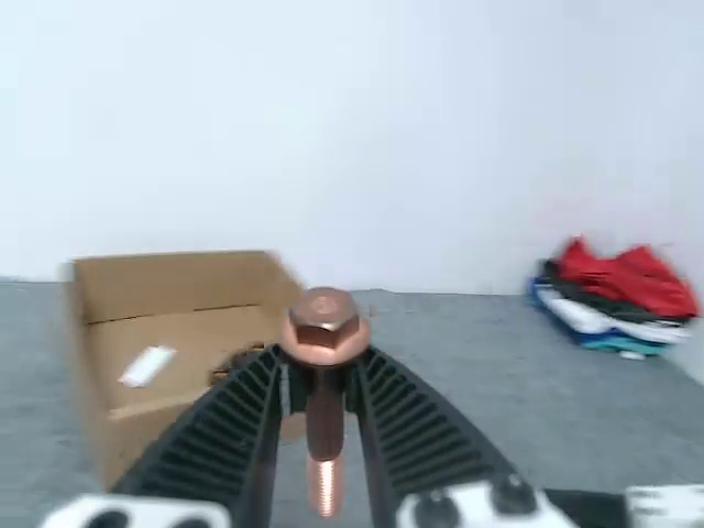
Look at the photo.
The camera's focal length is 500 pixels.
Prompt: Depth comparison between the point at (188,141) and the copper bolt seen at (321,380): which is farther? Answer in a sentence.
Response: My answer is the point at (188,141).

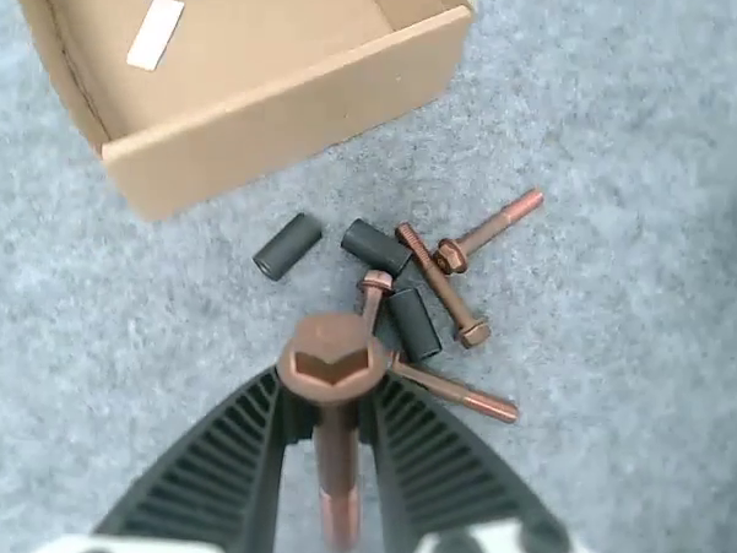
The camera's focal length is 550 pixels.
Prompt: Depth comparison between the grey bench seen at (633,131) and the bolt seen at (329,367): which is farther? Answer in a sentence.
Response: My answer is the grey bench.

